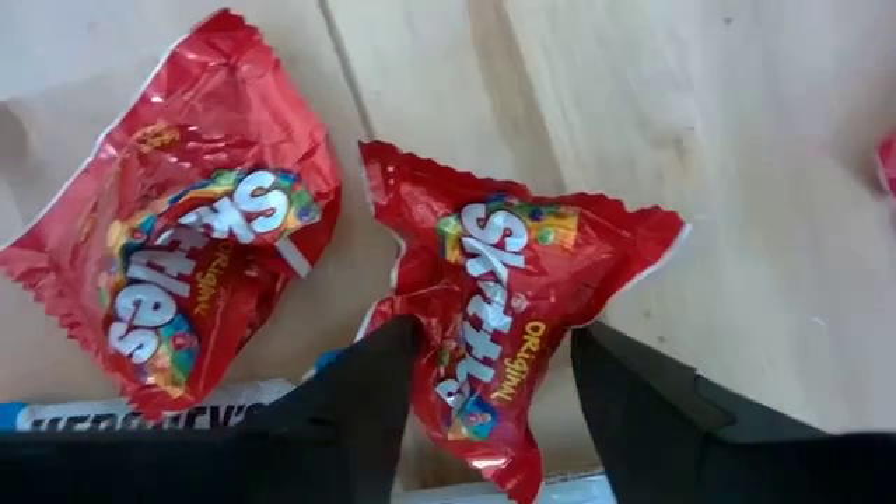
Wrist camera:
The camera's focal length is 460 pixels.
Aligning the claw with the red crinkly candy packet near (160,254) in the gripper's frame takes 71 mm to the left and 24 mm up.
The distance from the camera to the red crinkly candy packet near (160,254) is 94 mm.
